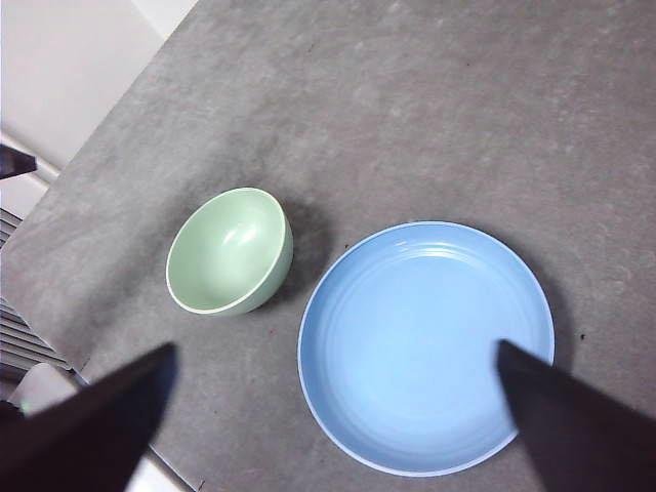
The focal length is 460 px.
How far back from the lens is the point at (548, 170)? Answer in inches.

About 16.0 inches

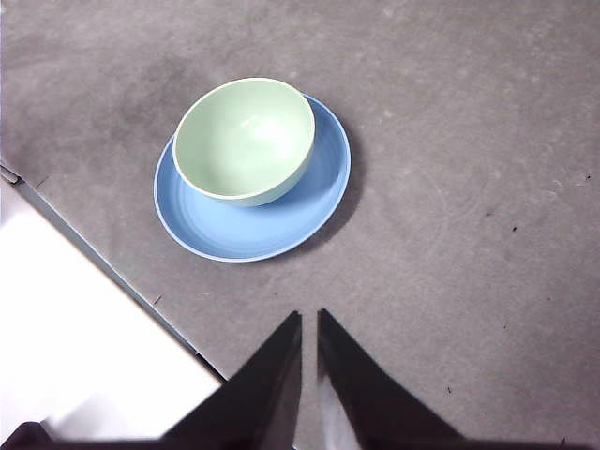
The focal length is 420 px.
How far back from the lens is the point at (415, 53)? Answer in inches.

About 18.6 inches

